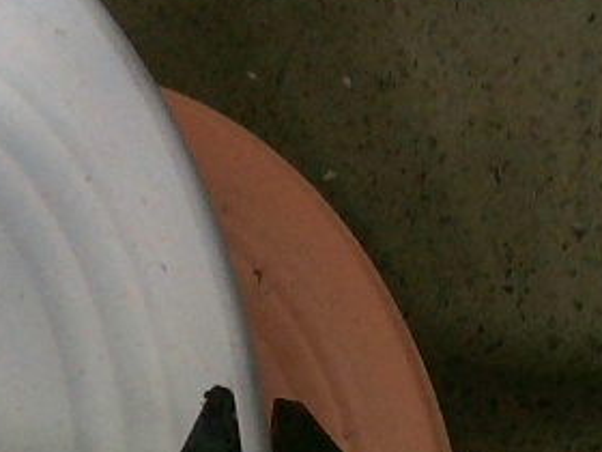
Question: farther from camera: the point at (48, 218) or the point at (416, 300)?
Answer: The point at (416, 300).

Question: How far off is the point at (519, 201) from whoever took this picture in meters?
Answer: 0.196m.

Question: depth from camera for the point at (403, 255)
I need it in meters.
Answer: 0.199m.

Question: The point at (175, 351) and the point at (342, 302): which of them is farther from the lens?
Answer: The point at (342, 302).

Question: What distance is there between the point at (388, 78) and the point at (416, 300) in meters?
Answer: 0.056m.

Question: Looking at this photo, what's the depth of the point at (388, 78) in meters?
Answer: 0.215m.

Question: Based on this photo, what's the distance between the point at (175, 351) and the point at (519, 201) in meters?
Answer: 0.106m.

